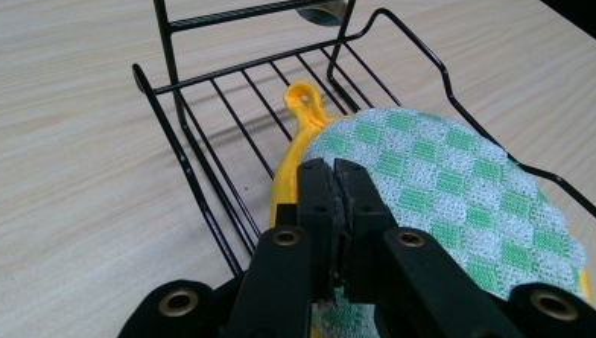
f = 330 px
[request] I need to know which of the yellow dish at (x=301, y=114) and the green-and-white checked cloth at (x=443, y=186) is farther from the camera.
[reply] yellow dish
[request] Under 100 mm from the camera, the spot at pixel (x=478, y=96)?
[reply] no
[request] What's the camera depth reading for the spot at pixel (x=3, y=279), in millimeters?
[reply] 138
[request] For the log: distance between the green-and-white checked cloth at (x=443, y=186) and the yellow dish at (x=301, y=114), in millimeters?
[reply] 72
